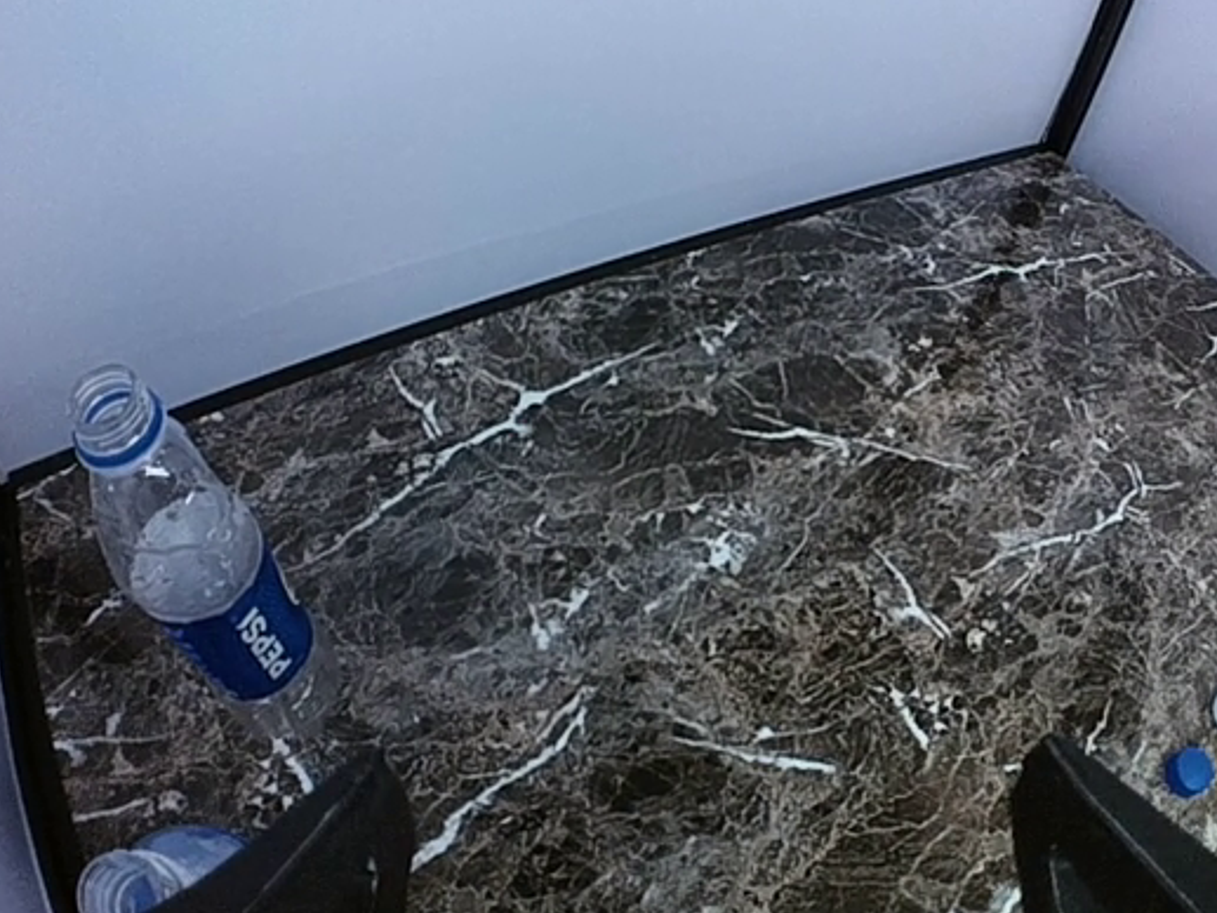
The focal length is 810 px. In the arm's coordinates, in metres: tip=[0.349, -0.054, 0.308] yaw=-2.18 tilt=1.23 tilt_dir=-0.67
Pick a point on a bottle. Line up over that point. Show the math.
Bottle: at (189, 556)
Where the gripper would land: below the image
Offset right in the image ≈ -0.153 m
Offset up in the image ≈ 0.090 m
Image right, in the arm's axes = (cos(yaw), sin(yaw)) = (cos(-2.18), sin(-2.18)) = (-0.572, -0.820)
Image up, in the arm's axes = (-sin(yaw), cos(yaw)) = (0.820, -0.572)
Move = offset right * image right + offset up * image up = -0.153 * (-0.572, -0.820) + 0.090 * (0.820, -0.572) = (0.161, 0.074) m
Target = tip + move = (0.349, -0.054) + (0.161, 0.074) = (0.510, 0.020) m
Length of the move = sqrt(0.161^2 + 0.074^2) = 0.177 m
Lined up before the move (within 0.02 m)? 0.177 >= 0.02, so no
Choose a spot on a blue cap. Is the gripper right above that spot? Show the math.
Blue cap: at (1189, 768)
Where the gripper would land: below the image
Offset right in the image ≈ 0.337 m
Offset up in the image ≈ 0.076 m
Image right, in the arm's axes = (cos(yaw), sin(yaw)) = (cos(-2.18), sin(-2.18)) = (-0.572, -0.820)
Image up, in the arm's axes = (-sin(yaw), cos(yaw)) = (0.820, -0.572)
Move = offset right * image right + offset up * image up = 0.337 * (-0.572, -0.820) + 0.076 * (0.820, -0.572) = (-0.130, -0.320) m
Target = tip + move = (0.349, -0.054) + (-0.130, -0.320) = (0.219, -0.374) m
Length of the move = sqrt((-0.130)^2 + (-0.320)^2) = 0.345 m
Lined up (within 0.02 m)? 0.345 >= 0.02, so no
